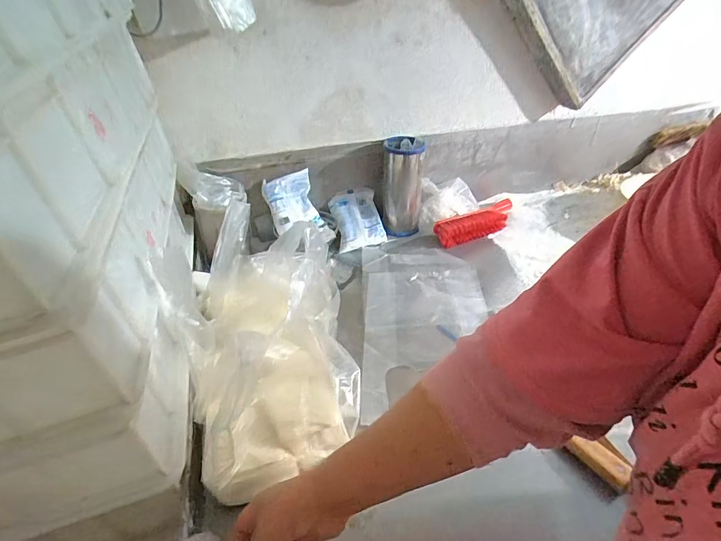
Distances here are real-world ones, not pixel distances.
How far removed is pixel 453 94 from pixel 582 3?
33.6 centimetres

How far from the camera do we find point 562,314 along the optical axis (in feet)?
0.863

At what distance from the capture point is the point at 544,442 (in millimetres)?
310

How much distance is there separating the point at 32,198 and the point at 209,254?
0.612m

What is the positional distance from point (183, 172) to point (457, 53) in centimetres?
72.5

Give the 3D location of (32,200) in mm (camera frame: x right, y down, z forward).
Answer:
(-218, -46, 269)

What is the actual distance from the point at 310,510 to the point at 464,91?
1061mm

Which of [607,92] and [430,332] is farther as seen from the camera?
[607,92]

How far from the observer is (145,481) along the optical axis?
417mm

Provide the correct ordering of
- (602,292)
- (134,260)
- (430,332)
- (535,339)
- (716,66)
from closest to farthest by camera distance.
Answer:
1. (602,292)
2. (535,339)
3. (134,260)
4. (430,332)
5. (716,66)

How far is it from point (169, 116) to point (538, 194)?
1.012m

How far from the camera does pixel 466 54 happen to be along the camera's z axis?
3.374 ft

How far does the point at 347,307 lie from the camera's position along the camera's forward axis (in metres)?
0.779

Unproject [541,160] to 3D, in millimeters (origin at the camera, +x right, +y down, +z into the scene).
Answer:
(529, -321, 1183)

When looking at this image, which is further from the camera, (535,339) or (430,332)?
(430,332)

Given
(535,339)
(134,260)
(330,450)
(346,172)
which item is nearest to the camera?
(535,339)

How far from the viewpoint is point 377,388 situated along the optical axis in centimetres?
60.6

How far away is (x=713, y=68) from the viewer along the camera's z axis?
1199 mm

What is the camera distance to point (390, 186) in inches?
40.16

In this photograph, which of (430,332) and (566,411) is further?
(430,332)

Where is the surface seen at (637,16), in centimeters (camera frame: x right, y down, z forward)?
(66.3, -60.8, 96.7)

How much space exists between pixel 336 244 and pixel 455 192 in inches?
14.12

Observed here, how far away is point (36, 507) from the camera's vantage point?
38.8 centimetres
